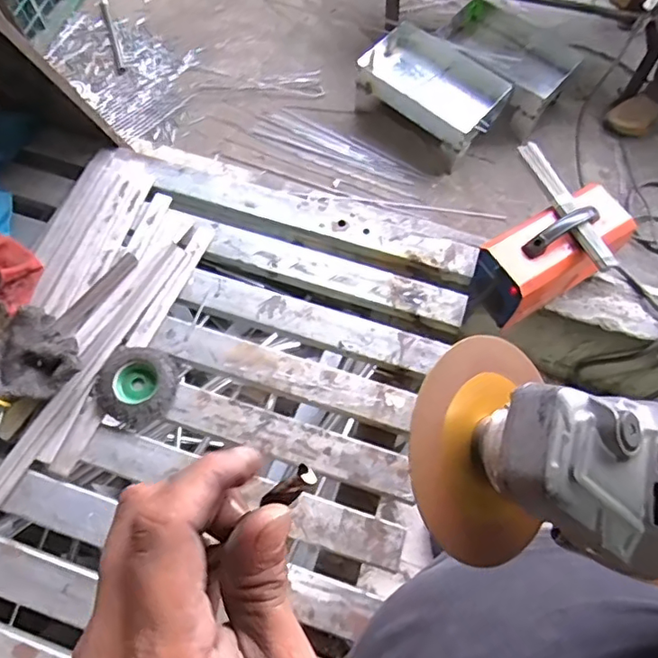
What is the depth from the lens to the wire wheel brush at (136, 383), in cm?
68.1
